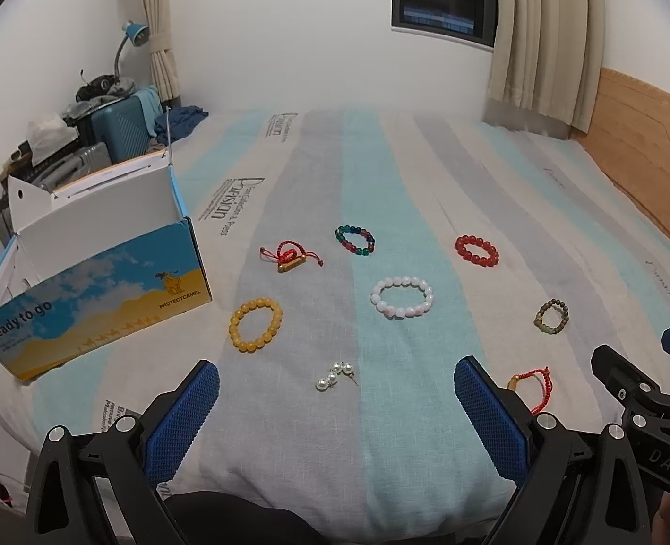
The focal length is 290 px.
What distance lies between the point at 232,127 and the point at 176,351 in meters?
0.988

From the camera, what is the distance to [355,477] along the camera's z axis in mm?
196

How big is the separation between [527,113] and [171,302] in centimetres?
164.0

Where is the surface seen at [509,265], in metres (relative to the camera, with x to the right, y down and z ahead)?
(0.278, -0.013, 0.405)

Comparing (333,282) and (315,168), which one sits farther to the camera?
(315,168)

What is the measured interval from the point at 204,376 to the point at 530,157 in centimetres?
127.8

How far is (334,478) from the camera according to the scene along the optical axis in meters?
0.195

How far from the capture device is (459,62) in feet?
3.157

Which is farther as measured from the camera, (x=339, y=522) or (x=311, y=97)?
(x=311, y=97)

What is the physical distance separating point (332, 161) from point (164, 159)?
1.435ft

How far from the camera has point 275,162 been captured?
0.733m

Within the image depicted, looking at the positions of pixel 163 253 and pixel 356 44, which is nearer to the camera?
pixel 163 253

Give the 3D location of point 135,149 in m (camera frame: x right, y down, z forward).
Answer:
(-0.773, -0.489, 0.862)

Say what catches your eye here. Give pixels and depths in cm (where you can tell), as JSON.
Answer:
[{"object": "white bead bracelet", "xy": [403, 296]}, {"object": "green-and-red bead bracelet", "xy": [354, 240]}, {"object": "yellow bead bracelet", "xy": [255, 324]}, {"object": "red bead bracelet", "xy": [476, 251]}, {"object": "open blue-and-yellow cardboard box", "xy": [97, 280], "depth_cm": 23.0}]

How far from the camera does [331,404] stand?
0.248m

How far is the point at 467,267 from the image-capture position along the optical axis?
1.315ft

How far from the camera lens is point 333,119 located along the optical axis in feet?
3.362

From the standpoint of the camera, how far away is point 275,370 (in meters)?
0.272
